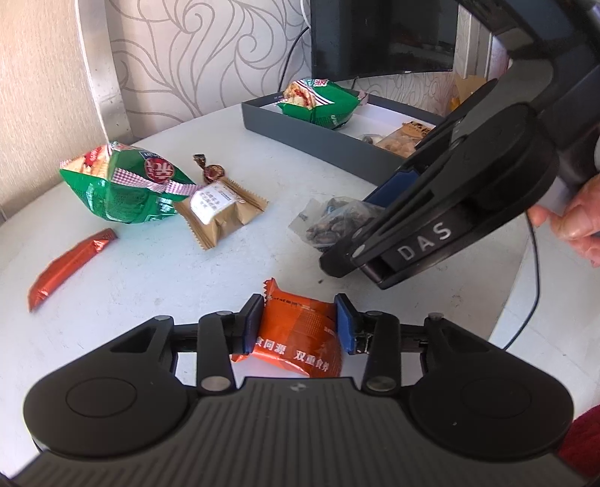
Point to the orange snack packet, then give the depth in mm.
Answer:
[296,335], 127 mm

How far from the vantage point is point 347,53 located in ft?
2.087

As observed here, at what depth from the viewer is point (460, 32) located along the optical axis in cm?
107.5

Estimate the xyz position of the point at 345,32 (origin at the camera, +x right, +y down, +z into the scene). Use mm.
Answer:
(121, -538, 590)

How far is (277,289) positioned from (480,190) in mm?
108

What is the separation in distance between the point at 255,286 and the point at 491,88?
0.638ft

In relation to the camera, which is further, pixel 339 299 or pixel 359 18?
pixel 359 18

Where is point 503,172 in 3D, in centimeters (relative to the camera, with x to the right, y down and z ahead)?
(5.7, -1.8, 6.2)

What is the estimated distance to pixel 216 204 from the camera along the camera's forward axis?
0.209m

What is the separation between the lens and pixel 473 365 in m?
0.058

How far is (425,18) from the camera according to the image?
0.727 metres

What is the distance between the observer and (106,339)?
15.2 cm

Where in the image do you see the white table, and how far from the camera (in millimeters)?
(150, 270), 199 millimeters

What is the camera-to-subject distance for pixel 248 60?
570mm

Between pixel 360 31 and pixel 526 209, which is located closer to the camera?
pixel 526 209

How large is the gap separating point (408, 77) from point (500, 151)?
1201 mm

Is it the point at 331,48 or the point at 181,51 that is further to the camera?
the point at 331,48

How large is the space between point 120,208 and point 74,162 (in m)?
0.091

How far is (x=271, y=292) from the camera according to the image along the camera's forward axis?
5.66 inches
